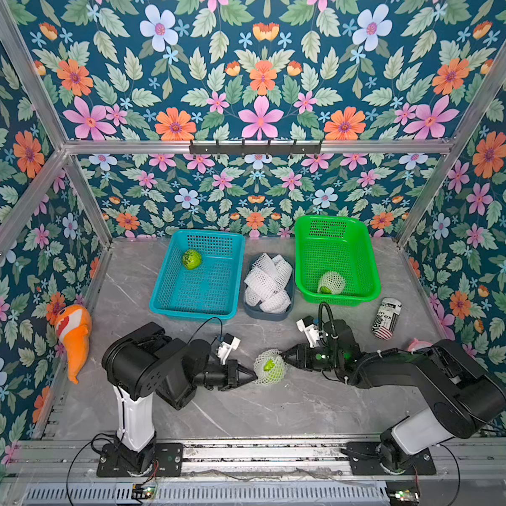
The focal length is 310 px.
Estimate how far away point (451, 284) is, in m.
1.003
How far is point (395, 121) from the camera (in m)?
0.907
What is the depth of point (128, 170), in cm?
102.3
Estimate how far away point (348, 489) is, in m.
0.715
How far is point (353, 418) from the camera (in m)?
0.815
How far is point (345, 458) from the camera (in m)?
0.760
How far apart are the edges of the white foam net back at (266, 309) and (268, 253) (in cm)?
19.7
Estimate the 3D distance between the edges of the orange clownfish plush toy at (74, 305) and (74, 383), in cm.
22.3
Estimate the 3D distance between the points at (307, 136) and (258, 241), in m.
0.435
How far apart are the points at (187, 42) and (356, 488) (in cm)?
112.6
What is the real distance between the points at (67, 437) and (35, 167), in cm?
72.2
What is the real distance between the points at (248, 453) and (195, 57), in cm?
99.4
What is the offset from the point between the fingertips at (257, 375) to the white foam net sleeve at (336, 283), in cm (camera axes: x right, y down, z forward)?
26.5, -25.0, 14.3
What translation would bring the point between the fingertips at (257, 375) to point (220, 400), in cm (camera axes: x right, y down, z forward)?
-10.1, 6.4, -1.1
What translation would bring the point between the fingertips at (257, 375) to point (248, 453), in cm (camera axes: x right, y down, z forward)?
-2.7, 16.1, -9.1
